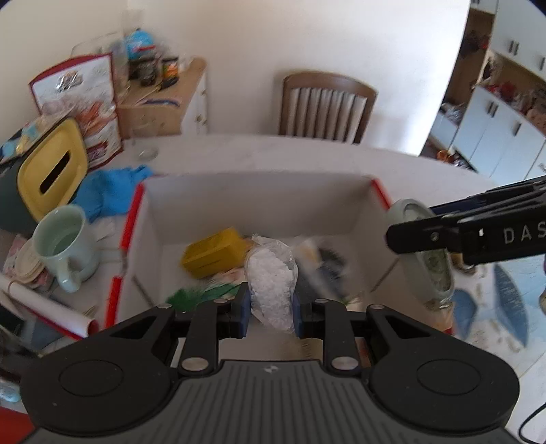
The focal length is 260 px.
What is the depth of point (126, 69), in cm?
57.7
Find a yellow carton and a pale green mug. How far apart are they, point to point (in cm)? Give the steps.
Yellow carton: pixel (222, 252), depth ~ 26.0 cm
Pale green mug: pixel (63, 239), depth ~ 26.5 cm
Gap in the image plane ~ 23.3 cm
Depth gap = 26.5 - 26.0 = 0.5 cm
Straight-line distance = sqrt(gap in the image plane**2 + depth gap**2) = sqrt(23.3**2 + 0.5**2) = 23.3 cm
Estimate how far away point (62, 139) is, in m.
0.297
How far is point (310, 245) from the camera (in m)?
0.256
